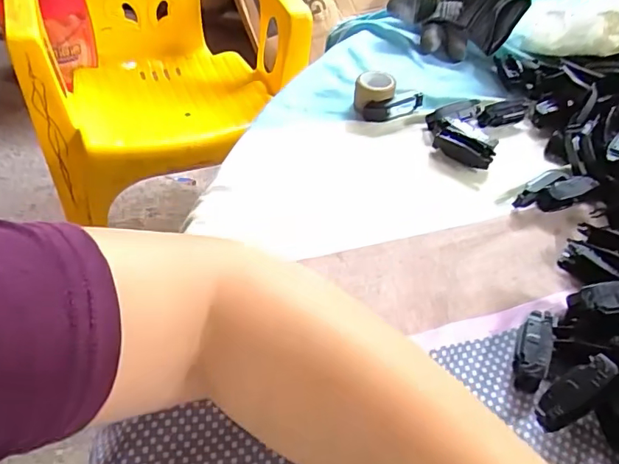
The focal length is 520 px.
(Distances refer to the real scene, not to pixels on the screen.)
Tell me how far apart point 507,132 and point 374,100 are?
0.123 meters

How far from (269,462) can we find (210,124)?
3.681 ft

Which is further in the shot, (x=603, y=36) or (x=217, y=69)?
(x=217, y=69)

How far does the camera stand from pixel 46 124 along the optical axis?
3.293 feet

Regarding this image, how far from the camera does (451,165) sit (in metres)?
0.429

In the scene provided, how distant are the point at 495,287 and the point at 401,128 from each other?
17.3 centimetres

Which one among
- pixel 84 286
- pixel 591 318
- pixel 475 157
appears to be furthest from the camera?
pixel 475 157

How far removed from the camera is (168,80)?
125.9cm

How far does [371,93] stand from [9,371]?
365 millimetres

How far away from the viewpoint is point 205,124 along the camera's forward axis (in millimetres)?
1291

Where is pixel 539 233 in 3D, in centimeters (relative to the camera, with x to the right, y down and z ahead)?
(16.6, 0.1, 37.8)

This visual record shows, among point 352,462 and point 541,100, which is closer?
point 352,462

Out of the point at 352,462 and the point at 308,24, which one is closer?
the point at 352,462

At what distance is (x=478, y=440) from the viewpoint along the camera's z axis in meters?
0.191

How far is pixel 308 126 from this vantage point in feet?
1.473

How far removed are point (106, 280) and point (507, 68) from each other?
45.9 cm

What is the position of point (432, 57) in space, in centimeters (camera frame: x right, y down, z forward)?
(12.7, -17.9, 53.7)

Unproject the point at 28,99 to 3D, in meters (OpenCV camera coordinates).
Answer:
(-0.522, -0.247, 0.969)

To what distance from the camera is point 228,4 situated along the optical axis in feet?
7.077

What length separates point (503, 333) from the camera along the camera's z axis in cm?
32.2

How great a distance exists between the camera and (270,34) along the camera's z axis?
1.925 metres

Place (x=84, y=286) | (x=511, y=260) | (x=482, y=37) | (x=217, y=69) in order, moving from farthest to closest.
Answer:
(x=217, y=69)
(x=482, y=37)
(x=511, y=260)
(x=84, y=286)

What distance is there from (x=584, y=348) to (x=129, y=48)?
1.268 meters
